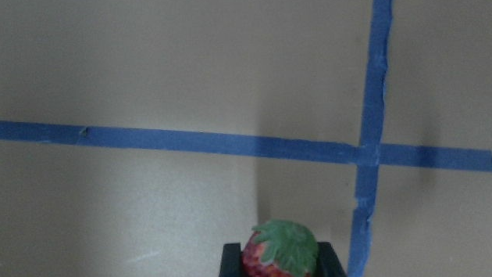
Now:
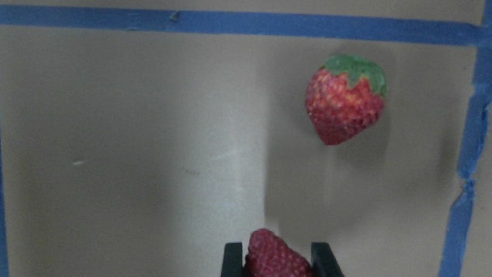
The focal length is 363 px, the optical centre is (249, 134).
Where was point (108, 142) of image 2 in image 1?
[24, 245]
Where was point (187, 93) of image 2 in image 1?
[97, 201]
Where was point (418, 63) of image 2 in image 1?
[306, 178]
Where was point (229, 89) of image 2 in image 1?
[137, 198]
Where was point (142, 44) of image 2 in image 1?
[55, 156]
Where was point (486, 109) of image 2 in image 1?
[368, 220]
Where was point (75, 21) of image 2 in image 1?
out of view
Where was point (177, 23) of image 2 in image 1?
[87, 138]
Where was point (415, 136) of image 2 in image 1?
hidden
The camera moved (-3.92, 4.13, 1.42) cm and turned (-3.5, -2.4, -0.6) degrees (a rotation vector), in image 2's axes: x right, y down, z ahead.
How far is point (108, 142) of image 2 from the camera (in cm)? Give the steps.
Match in image 1: (24, 245)
Lens distortion: small
With the camera's turn undone = (24, 245) rotated by (3.5, 2.4, 0.6) degrees = (47, 217)
Shift in y = 217 − 142 = 75 px
Pixels from centre = 217 − 134 = 83 px
Depth = (focal length × move down − pixels from centre × move ahead) ÷ shift = (363 × 4.13 − 83 × 1.42) ÷ 75 = (1499.19 − 117.86) ÷ 75 = 1381.33 ÷ 75 = 18.4 cm
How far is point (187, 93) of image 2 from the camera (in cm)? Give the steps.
Match in image 1: (97, 201)
Lens distortion: small
With the camera's turn undone = (97, 201) rotated by (3.5, 2.4, 0.6) degrees = (115, 176)
Shift in y = 176 − 93 = 83 px
Pixels from centre = 176 − 134 = 42 px
Depth = (focal length × move down − pixels from centre × move ahead) ÷ shift = (363 × 4.13 − 42 × 1.42) ÷ 83 = (1499.19 − 59.64) ÷ 83 = 1439.55 ÷ 83 = 17.3 cm
